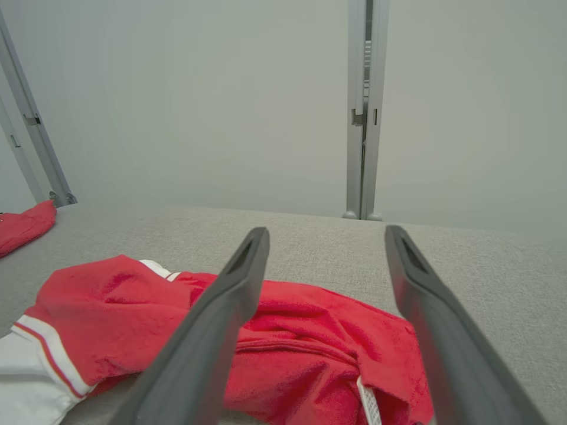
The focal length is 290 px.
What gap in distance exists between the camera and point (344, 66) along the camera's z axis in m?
0.624

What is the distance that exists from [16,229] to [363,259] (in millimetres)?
531

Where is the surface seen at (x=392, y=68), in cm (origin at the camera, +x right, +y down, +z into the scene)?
(22.9, -30.3, 59.0)

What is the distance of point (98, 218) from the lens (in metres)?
0.544

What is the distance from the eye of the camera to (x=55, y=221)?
1.780 feet

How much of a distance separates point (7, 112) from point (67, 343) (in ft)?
3.121

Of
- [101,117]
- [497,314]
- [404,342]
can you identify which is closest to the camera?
[404,342]

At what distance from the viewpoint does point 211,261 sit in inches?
14.88

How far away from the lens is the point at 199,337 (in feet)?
0.226

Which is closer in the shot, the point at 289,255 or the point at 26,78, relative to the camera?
the point at 289,255

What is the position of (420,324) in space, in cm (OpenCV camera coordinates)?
(3.6, 3.0, 7.3)

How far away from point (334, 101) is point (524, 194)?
1.573 feet

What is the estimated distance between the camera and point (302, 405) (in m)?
0.172

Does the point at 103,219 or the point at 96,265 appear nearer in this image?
the point at 96,265

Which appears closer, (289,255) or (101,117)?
(289,255)

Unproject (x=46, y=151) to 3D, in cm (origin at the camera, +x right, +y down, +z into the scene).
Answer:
(-77.3, -19.9, 102.3)

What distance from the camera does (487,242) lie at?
0.374 meters

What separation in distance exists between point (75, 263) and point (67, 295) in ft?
0.518

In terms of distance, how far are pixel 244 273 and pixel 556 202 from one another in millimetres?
790

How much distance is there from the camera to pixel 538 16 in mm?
463

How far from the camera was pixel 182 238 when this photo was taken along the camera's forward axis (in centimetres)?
43.9

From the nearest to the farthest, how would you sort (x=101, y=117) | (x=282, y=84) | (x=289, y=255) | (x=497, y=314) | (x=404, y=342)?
1. (x=404, y=342)
2. (x=497, y=314)
3. (x=289, y=255)
4. (x=282, y=84)
5. (x=101, y=117)

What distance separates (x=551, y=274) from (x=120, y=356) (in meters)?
0.436
